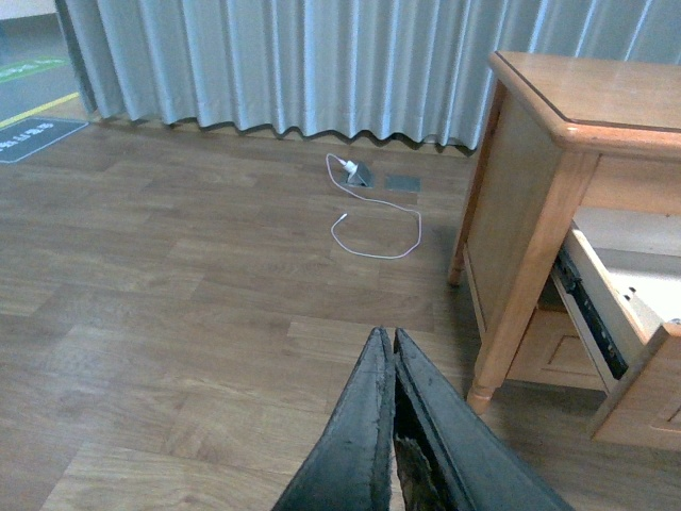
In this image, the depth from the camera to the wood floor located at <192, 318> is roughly 90 cm.
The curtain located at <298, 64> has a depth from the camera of 158 cm.
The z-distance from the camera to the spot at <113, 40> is 157 cm.
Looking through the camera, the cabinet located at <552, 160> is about 45 cm away.
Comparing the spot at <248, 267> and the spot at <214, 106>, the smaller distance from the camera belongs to the spot at <248, 267>.
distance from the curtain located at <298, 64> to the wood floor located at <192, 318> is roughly 111 cm
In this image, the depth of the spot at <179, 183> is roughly 139 cm.
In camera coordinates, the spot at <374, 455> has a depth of 6 cm.
